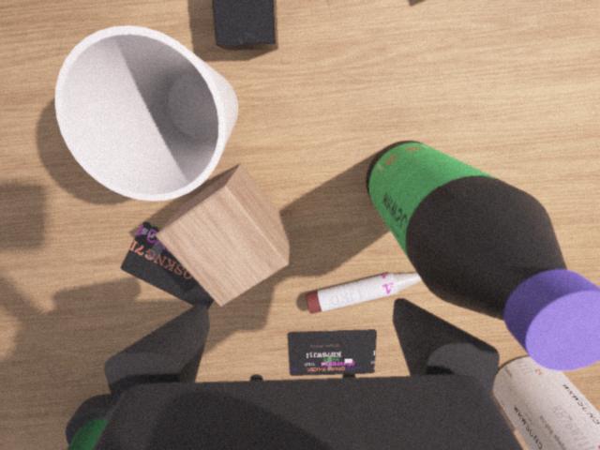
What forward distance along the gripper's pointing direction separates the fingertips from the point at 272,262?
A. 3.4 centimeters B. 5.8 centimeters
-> B
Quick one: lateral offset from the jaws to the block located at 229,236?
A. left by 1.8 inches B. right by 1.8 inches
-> A
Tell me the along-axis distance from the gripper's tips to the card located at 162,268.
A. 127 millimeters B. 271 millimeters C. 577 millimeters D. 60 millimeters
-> A
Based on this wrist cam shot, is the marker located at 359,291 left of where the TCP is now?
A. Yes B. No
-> B
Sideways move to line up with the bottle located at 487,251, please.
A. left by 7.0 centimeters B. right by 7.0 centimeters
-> B
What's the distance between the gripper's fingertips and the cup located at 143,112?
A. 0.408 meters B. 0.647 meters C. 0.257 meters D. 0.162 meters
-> D
